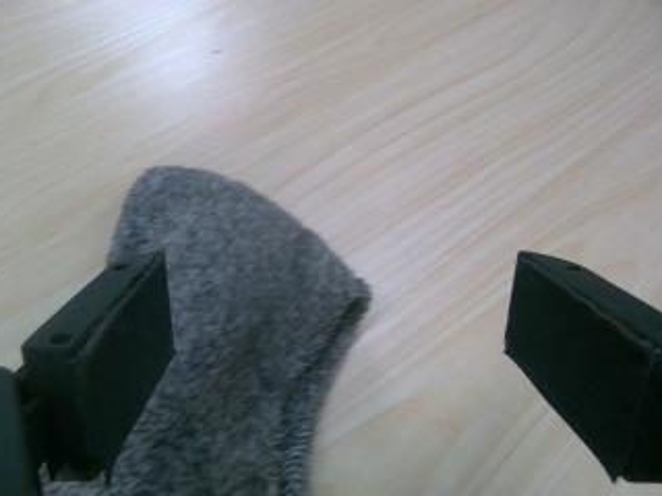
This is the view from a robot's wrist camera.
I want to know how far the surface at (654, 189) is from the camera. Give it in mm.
248mm

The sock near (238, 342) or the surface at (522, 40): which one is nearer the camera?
the sock near (238, 342)

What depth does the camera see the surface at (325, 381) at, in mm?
175mm

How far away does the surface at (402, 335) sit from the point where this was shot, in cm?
19.0cm

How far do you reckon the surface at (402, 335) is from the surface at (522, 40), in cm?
22.1cm

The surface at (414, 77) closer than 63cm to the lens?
yes

